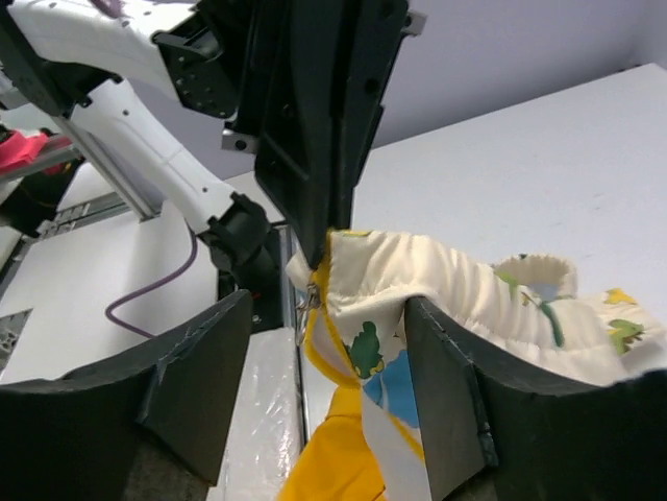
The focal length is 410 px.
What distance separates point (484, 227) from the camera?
1.927ft

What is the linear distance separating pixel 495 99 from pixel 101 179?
943mm

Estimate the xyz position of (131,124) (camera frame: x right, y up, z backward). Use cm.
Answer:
(-24.1, 14.1, -46.3)

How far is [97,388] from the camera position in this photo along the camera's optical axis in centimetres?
6.0

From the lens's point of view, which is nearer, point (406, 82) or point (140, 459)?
point (140, 459)

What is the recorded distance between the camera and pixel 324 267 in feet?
0.546

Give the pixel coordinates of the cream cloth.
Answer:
(427,271)

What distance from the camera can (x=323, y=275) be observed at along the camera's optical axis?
16.8cm

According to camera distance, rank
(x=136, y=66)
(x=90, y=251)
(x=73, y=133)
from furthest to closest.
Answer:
1. (x=90, y=251)
2. (x=73, y=133)
3. (x=136, y=66)

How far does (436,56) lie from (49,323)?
83.2 cm

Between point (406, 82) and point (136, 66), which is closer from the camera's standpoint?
point (136, 66)

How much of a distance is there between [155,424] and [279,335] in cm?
49.0

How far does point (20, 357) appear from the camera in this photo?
2.217 feet

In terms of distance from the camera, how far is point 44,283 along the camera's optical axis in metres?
0.798

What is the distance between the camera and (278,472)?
436 millimetres

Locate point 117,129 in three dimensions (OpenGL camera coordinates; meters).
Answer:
(-0.255, 0.134, -0.458)

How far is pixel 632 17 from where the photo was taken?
0.719 m

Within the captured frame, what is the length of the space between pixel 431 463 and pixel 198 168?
19.01 inches
